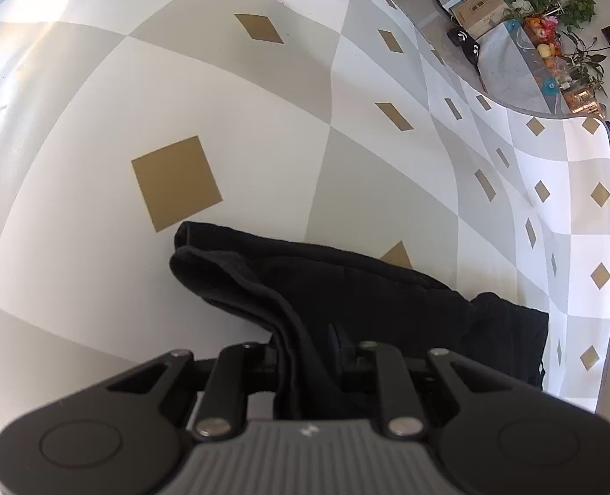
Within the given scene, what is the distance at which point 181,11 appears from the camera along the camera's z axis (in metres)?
0.204

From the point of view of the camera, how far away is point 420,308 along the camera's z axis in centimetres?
21.8

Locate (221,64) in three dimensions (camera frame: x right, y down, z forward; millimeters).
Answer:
(-60, -132, 201)

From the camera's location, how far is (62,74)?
0.454ft

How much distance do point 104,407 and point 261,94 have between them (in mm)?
210

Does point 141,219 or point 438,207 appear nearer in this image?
point 141,219

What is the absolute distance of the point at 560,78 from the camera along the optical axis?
1.213 metres

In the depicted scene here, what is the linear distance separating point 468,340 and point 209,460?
250mm

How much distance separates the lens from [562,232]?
1.932 ft

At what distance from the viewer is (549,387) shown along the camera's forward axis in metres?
0.415

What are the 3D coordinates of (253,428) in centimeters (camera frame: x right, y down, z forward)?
(-1.1, 3.7, 5.8)

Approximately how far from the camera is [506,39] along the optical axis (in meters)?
1.364

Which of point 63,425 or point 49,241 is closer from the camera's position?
point 63,425

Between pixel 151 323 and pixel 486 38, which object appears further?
pixel 486 38

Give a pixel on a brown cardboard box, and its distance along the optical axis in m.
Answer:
(481,14), 1.418 m

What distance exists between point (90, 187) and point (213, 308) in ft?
0.296

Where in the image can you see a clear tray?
(551, 55)

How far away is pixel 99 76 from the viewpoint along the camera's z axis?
15.0 centimetres

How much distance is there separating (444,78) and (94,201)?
0.633m
